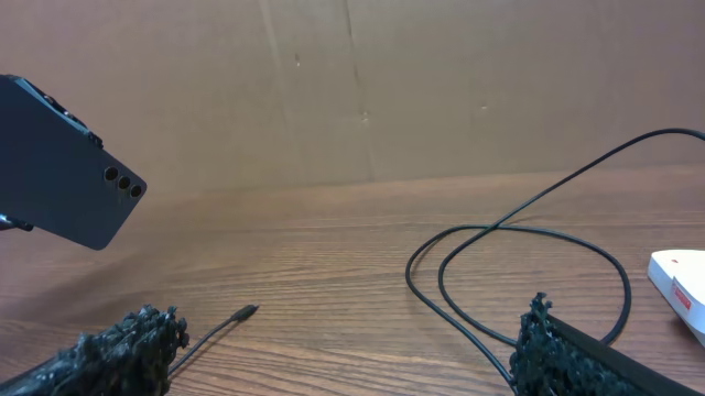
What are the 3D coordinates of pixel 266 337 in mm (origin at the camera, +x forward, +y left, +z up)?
(353, 82, -140)

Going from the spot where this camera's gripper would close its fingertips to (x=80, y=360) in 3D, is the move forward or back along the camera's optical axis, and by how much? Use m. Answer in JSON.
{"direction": "back", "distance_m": 0.031}

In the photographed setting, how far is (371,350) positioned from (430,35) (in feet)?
1.453

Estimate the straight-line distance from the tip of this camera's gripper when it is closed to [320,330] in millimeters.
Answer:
272

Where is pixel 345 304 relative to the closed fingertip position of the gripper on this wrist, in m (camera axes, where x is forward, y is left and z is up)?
(0.280, 0.004, -0.078)

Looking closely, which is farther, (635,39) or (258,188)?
(258,188)

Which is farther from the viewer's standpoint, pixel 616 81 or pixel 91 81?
pixel 91 81

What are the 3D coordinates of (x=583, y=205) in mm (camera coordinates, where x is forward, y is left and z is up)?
(461, -304, -11)

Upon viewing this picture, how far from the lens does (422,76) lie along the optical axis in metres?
0.557

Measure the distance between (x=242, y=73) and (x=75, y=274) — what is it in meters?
0.421

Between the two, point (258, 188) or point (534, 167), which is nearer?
point (534, 167)

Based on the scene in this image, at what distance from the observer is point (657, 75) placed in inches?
18.65

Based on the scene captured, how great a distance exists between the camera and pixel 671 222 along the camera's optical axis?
1.303 feet

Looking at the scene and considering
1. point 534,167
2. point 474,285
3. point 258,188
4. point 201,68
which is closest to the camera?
point 474,285

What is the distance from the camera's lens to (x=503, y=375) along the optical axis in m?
0.267

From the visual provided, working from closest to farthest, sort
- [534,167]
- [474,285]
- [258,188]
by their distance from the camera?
1. [474,285]
2. [534,167]
3. [258,188]

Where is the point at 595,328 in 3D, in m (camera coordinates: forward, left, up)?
(0.293, -0.204, -0.110)

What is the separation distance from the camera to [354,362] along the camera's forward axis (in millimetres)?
308

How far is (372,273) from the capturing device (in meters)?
0.412

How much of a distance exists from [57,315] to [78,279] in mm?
79

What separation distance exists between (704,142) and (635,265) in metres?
0.293

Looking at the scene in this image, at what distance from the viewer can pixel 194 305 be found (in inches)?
16.53

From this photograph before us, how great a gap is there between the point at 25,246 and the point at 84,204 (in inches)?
22.17

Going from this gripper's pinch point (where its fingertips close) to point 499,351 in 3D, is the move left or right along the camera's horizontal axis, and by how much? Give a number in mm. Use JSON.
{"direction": "right", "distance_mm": 123}

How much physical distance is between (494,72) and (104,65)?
0.732 metres

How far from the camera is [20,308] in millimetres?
484

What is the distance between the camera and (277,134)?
26.40 inches
